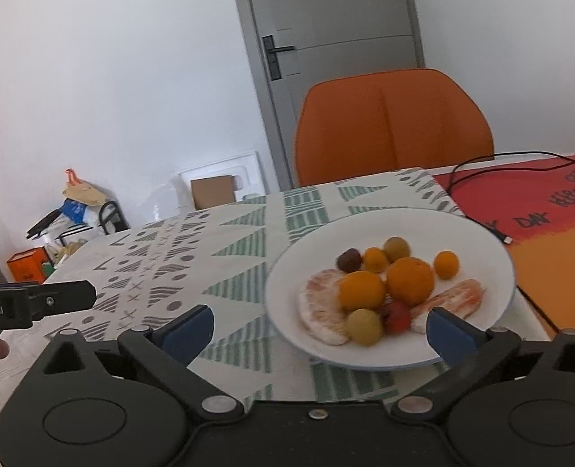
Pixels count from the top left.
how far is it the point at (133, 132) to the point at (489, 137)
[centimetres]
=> About 173.5 centimetres
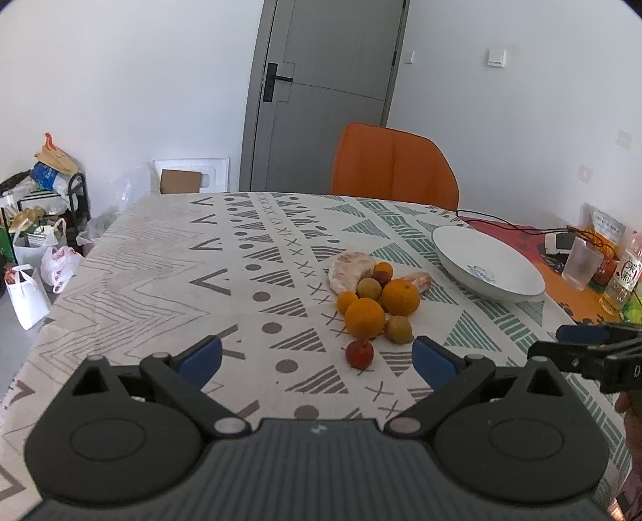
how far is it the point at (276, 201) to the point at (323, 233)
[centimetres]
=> About 15.1 centimetres
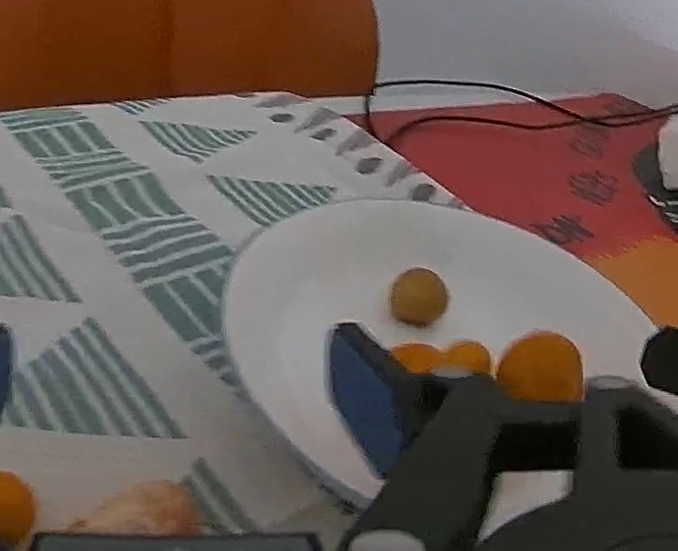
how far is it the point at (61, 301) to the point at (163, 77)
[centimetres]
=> About 50.6 centimetres
